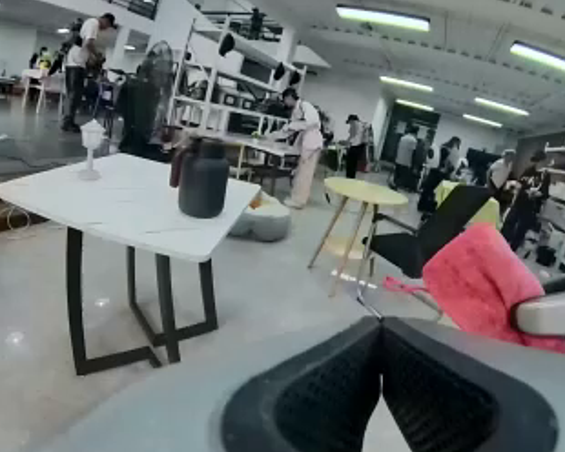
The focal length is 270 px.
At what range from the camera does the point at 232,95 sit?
137.78 inches

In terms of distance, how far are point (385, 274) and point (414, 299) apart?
1.198 ft

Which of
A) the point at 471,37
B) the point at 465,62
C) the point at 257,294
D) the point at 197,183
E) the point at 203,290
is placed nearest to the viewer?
the point at 197,183

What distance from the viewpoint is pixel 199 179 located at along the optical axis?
775 millimetres

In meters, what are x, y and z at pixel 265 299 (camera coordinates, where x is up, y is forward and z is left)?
(-0.459, 1.777, 0.117)

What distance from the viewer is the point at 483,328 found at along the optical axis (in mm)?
170

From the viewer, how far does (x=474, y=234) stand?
18.2cm

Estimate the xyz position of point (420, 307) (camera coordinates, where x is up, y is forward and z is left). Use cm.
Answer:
(-64.2, 186.0, -98.0)

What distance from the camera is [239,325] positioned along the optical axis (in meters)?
1.54

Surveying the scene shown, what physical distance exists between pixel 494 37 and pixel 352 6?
1989mm

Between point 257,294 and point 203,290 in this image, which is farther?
point 257,294

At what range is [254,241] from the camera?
248.2 centimetres

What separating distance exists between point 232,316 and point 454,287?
60.49 inches

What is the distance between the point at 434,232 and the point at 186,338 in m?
1.41

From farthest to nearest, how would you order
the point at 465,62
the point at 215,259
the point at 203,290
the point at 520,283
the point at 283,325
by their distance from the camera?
the point at 465,62 > the point at 215,259 > the point at 283,325 > the point at 203,290 > the point at 520,283

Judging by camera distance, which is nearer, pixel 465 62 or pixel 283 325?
pixel 283 325

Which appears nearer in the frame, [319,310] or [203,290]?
[203,290]

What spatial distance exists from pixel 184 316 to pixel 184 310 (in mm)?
46

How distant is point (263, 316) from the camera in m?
1.64

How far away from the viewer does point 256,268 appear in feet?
6.86

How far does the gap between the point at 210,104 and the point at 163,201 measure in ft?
8.44

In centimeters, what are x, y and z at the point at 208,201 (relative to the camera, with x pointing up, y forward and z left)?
(6.6, 81.1, 21.0)

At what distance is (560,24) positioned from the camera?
133.0cm
